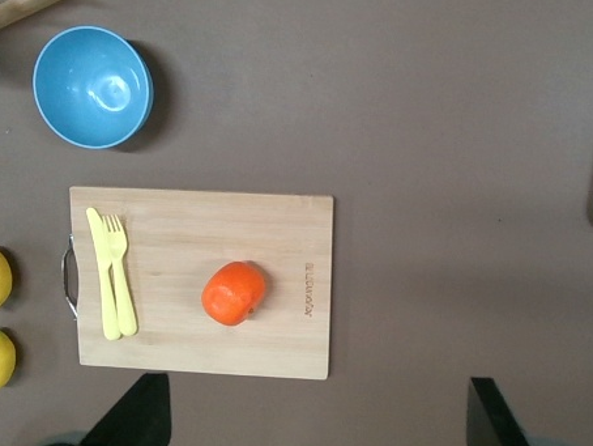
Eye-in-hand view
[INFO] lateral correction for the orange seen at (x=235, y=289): Left.
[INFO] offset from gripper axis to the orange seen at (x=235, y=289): Left: 0.121 metres; down: 0.059 metres.
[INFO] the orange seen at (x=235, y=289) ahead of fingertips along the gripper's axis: 0.403 metres.
